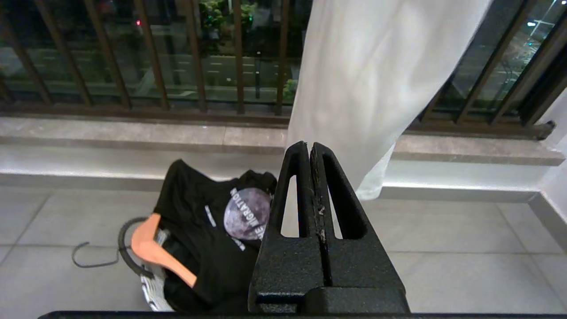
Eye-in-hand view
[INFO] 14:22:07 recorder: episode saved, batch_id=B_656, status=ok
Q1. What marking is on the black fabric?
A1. A round, purplish-grey printed design with pale lettering

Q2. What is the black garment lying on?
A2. The black garment is lying on the tiled floor.

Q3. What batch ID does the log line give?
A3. B_656

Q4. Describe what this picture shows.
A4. A black gripper reaches over a tiled floor where a crumpled black garment and an orange hanger lie, with a white cloth hanging in front of a barred window at night.

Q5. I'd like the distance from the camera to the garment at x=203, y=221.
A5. 0.662 metres.

